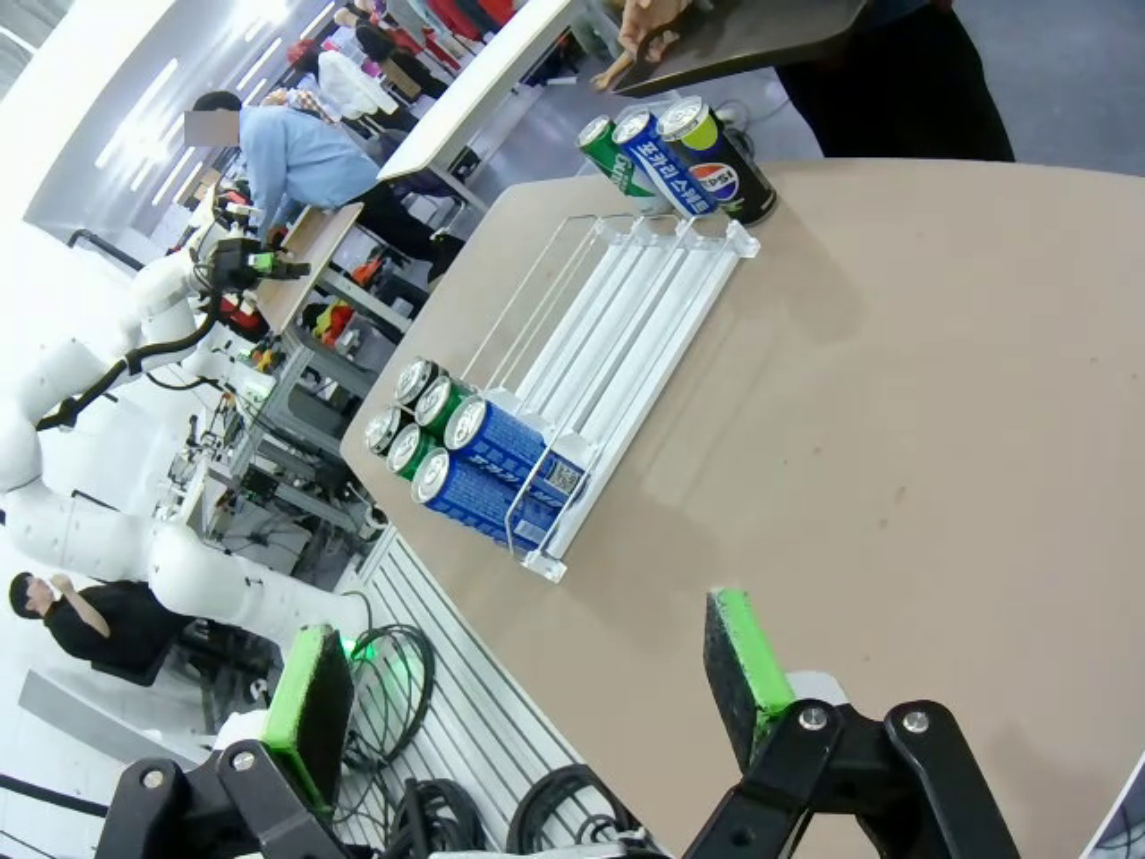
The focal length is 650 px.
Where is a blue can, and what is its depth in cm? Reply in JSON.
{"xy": [487, 437], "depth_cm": 53.1}
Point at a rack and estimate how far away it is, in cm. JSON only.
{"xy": [618, 294], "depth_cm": 72.4}
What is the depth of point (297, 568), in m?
3.384
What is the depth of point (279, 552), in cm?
338.2
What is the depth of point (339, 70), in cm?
368.3
